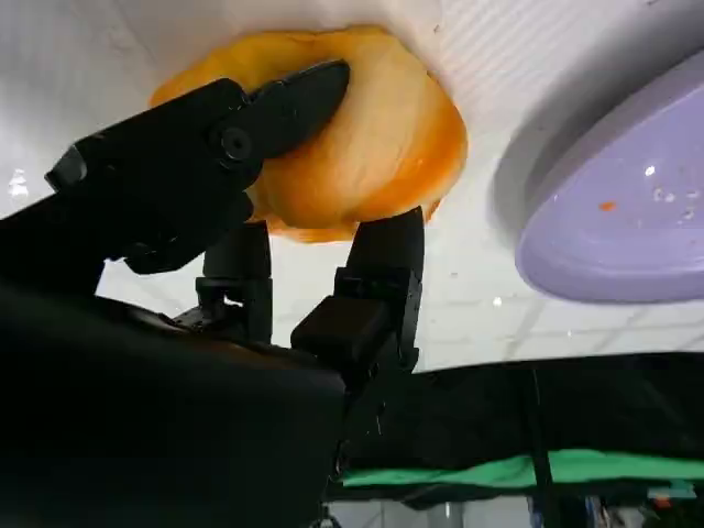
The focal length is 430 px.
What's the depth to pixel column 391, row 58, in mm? Close to 119 millimeters.
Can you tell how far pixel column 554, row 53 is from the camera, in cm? Close to 13.1 centimeters.
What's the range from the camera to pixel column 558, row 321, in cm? Around 34.0 centimeters.
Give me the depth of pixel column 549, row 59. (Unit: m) The depth is 0.133 meters.
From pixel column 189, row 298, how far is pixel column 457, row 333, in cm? 20.8 centimeters
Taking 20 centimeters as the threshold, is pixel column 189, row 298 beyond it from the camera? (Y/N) Y
